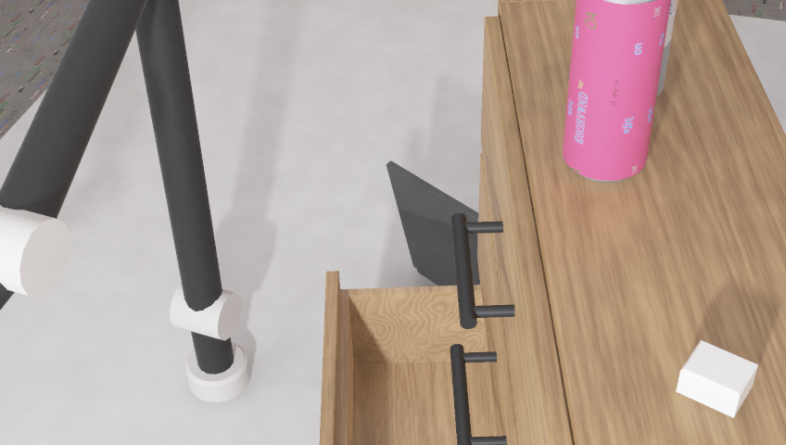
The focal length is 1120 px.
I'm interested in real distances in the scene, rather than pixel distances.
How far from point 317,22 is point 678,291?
1360 millimetres

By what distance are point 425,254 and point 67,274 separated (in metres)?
0.468

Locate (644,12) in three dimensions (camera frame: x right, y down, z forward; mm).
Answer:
(139, -116, 619)

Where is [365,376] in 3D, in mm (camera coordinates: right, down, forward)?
(-27, 153, 1112)

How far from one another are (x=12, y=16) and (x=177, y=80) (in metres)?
2.525

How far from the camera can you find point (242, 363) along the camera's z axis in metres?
1.277

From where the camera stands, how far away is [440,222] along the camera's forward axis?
4.198 ft

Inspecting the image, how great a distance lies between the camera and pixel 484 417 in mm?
1069

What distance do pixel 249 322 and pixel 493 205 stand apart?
0.598 m

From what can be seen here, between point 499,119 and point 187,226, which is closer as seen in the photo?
point 499,119

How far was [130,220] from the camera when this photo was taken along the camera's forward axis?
1.526m

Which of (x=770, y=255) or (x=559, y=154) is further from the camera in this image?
(x=559, y=154)

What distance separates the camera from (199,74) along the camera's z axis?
1792 millimetres

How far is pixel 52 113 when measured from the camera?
0.795 meters

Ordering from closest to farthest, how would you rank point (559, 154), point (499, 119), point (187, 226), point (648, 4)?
point (648, 4)
point (559, 154)
point (499, 119)
point (187, 226)

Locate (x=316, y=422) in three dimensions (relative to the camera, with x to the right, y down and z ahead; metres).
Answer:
(-0.086, 0.223, 1.254)

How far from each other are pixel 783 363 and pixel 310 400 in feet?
2.510

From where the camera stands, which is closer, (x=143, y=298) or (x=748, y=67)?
(x=748, y=67)

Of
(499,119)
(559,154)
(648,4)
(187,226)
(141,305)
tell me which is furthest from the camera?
(141,305)

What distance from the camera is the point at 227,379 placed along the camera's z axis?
1261 millimetres

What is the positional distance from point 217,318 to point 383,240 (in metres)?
0.344

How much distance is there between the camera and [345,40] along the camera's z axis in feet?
6.094

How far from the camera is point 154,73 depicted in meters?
1.014
